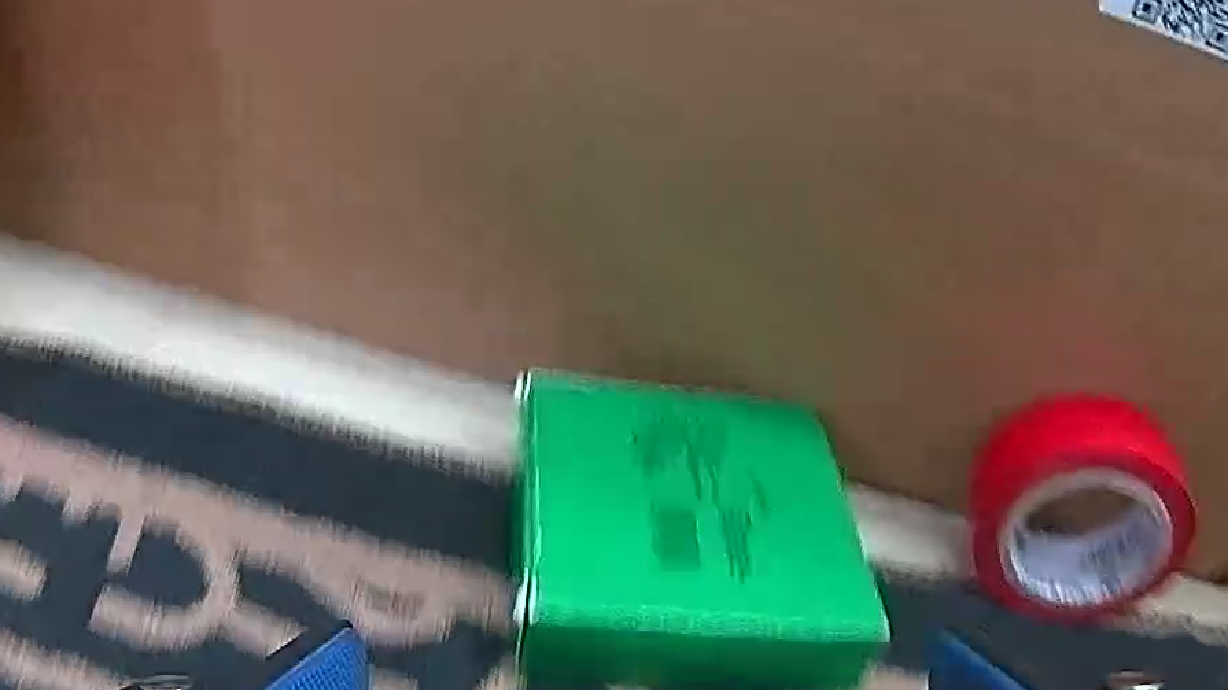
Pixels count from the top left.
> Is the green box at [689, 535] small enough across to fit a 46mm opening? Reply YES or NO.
NO
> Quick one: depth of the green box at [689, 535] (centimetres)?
Approximately 17.1cm
